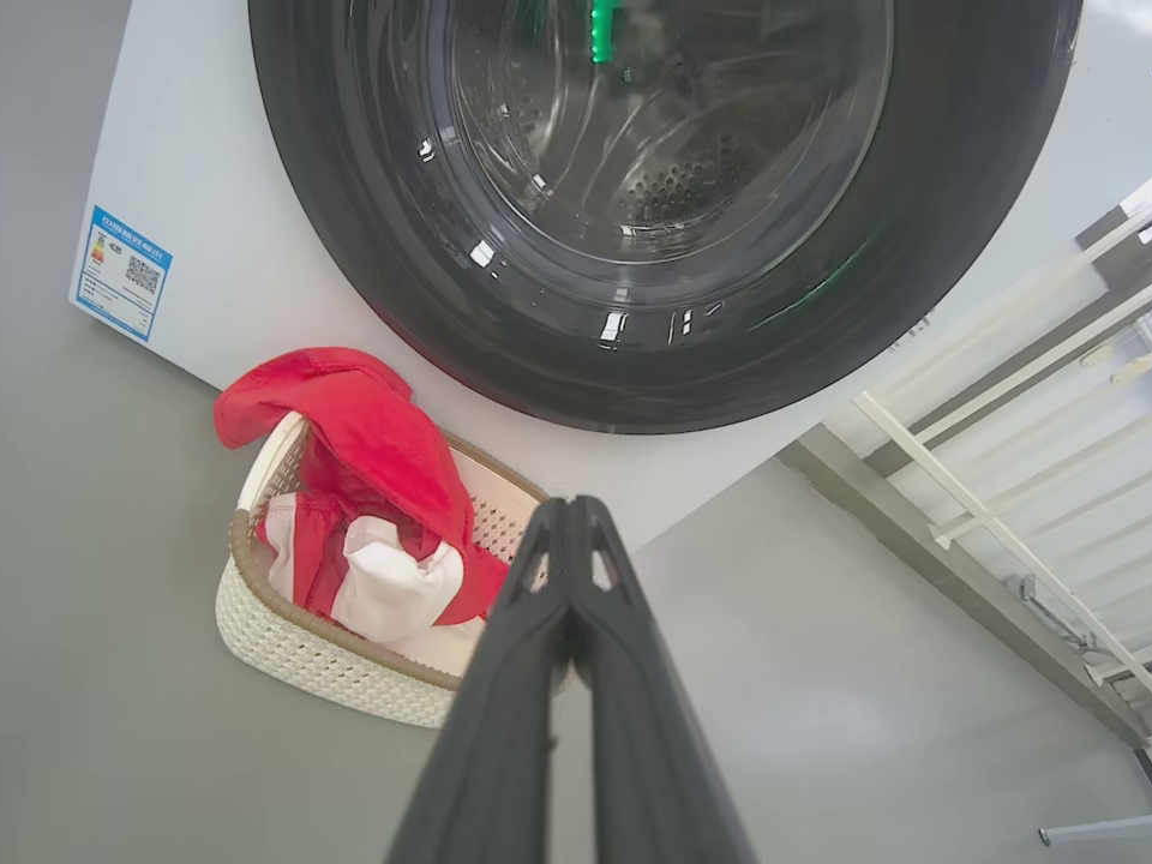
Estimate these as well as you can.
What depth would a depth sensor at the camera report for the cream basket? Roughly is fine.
41 cm
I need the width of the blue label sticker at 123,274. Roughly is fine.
7 cm
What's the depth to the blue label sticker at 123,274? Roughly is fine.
50 cm
